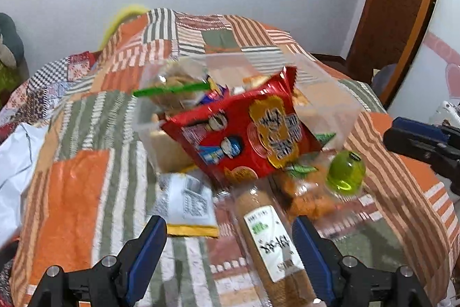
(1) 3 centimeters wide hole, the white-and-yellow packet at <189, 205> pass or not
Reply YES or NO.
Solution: NO
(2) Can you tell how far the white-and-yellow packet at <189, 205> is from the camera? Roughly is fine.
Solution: About 18 centimeters.
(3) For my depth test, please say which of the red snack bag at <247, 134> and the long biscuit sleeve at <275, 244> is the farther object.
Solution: The red snack bag lies farther out.
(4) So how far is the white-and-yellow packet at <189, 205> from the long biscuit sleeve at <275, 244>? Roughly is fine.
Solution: 8 centimeters or so.
